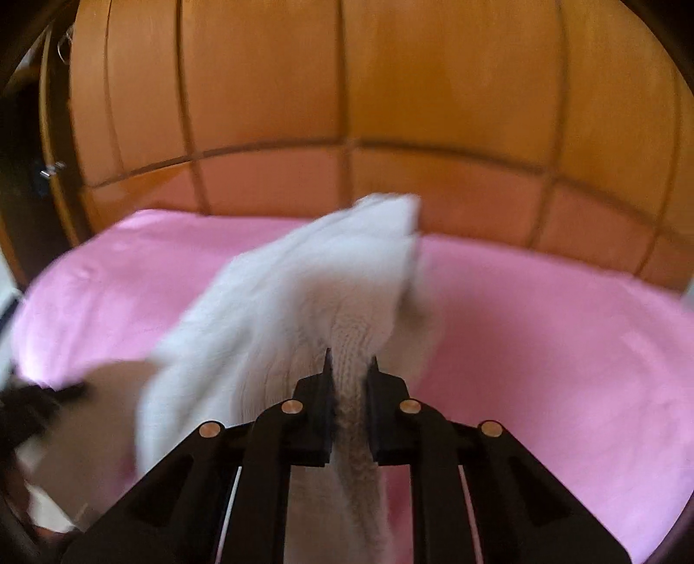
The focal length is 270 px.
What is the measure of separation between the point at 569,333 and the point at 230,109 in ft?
2.250

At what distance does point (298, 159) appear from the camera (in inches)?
17.65

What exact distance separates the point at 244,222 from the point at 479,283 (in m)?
0.449

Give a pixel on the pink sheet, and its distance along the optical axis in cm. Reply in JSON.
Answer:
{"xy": [543, 348], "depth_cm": 25.1}

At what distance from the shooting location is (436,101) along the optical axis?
0.326 meters

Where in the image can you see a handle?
[49, 170]

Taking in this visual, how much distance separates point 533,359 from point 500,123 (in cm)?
35.2

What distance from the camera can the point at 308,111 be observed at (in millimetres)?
386

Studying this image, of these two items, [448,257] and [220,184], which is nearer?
[448,257]

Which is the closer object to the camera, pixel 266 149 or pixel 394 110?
pixel 394 110

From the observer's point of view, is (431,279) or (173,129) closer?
(431,279)

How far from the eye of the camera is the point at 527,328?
0.909 feet

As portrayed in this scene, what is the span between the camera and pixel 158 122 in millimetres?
425

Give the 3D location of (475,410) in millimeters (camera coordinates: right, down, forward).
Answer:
(119, 113, 206)

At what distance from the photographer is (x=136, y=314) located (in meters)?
0.294

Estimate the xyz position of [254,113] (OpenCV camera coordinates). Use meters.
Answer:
(-0.174, -0.329, 0.402)

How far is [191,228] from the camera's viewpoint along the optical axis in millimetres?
501

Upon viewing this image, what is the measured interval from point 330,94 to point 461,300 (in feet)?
1.255

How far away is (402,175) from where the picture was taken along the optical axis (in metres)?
0.424
